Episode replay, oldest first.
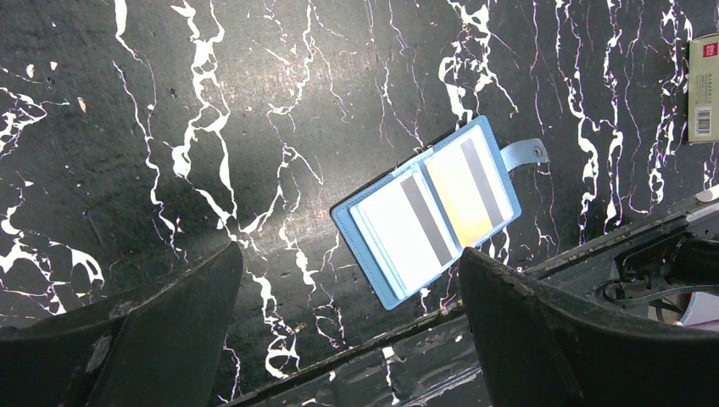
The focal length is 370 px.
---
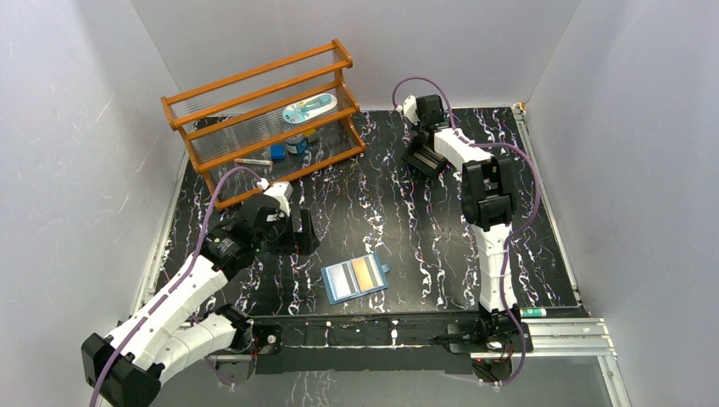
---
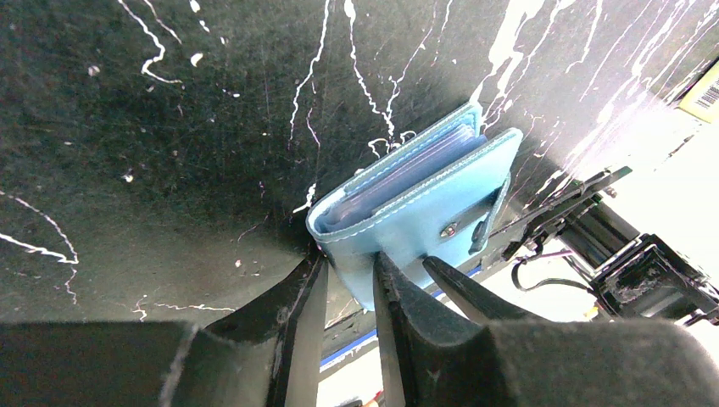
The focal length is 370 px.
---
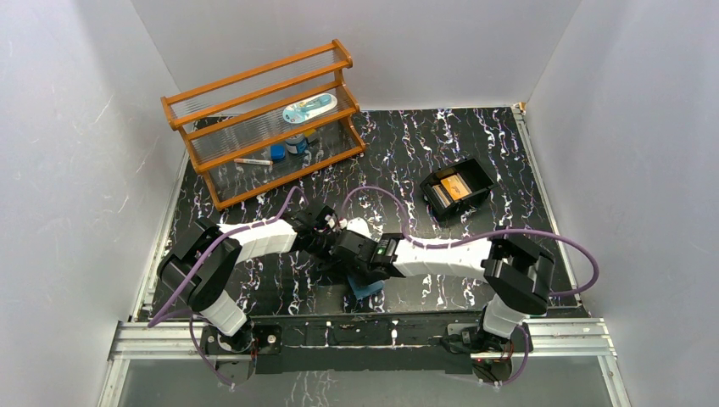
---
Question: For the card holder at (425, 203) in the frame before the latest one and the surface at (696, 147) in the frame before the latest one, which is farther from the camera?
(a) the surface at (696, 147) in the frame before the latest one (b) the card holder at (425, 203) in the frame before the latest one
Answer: (a)

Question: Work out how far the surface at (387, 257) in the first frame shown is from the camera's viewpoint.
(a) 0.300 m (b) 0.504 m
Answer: (a)

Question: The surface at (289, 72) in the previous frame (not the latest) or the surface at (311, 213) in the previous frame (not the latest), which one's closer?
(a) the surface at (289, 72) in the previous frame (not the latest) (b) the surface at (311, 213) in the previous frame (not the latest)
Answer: (a)

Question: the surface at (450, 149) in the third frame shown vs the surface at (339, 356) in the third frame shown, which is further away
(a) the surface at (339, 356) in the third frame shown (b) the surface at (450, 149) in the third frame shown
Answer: (a)

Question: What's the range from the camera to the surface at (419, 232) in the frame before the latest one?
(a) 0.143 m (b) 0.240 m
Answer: (a)

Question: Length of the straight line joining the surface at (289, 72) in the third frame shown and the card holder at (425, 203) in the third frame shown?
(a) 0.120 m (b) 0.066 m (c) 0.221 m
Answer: (b)

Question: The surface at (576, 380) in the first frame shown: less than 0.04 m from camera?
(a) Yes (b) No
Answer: (b)

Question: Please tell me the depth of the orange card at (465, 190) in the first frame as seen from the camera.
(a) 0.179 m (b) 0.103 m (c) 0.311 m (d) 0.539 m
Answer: (c)

